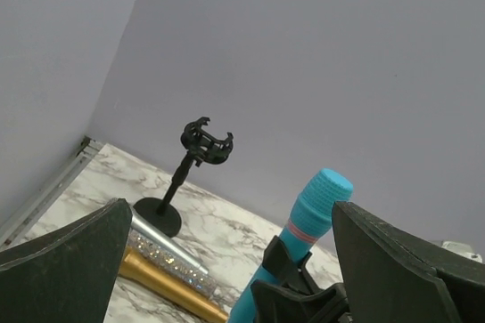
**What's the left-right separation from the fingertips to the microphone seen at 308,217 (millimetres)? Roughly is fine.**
right by 63

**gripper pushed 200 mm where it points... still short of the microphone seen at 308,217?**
No

